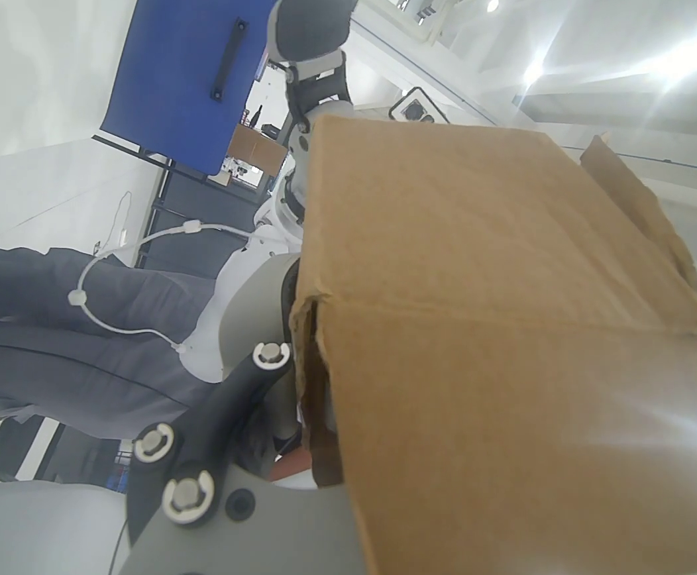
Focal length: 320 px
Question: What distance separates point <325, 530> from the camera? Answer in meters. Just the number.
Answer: 0.05

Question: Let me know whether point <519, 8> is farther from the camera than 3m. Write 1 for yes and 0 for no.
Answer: 1

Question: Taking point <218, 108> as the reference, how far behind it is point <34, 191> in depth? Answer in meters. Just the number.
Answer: 0.81

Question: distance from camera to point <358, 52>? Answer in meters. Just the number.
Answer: 5.02

